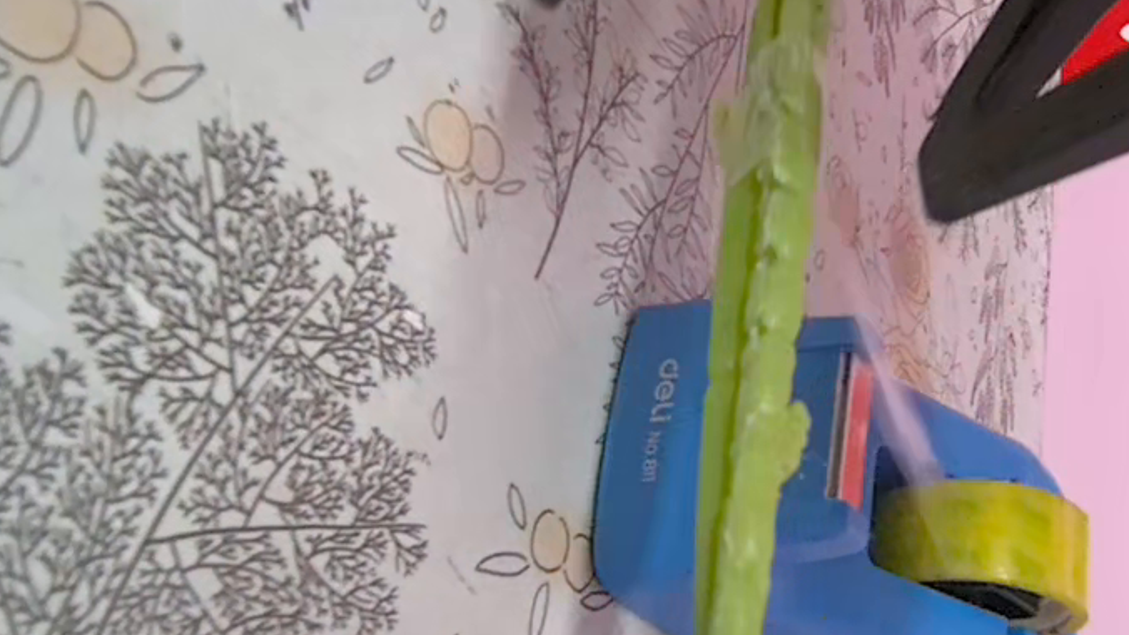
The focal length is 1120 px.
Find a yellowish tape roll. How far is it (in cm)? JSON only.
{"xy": [981, 537], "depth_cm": 20.9}
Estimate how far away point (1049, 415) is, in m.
0.449
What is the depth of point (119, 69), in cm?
13.1
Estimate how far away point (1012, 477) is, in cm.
23.1
